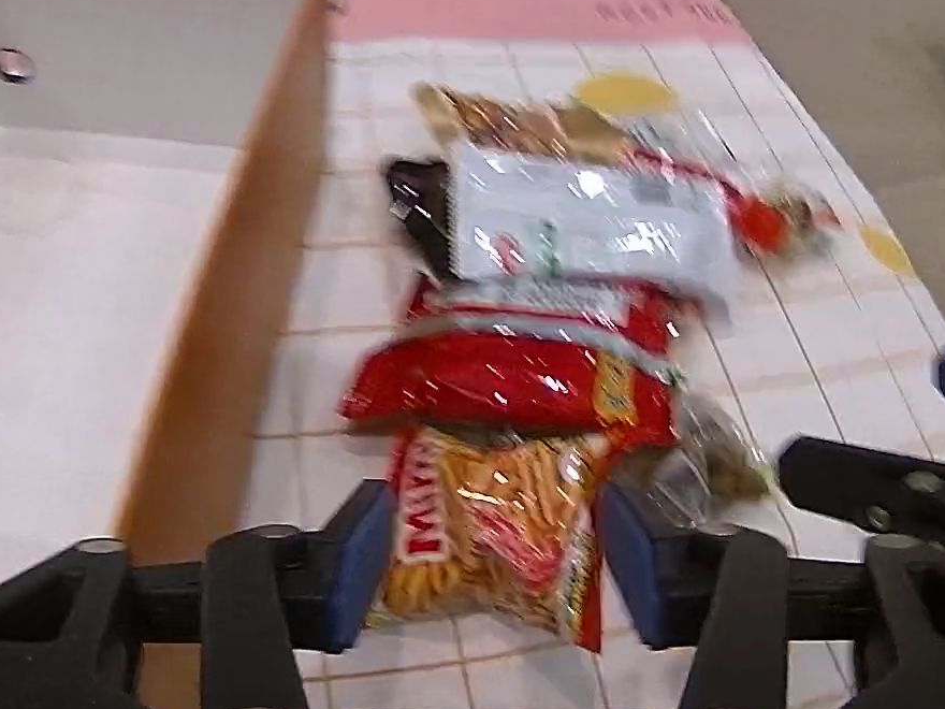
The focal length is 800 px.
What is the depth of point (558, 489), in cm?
26.6
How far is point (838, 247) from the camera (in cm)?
41.0
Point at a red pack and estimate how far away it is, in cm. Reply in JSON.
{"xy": [506, 351], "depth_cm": 30.5}
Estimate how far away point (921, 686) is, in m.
0.060
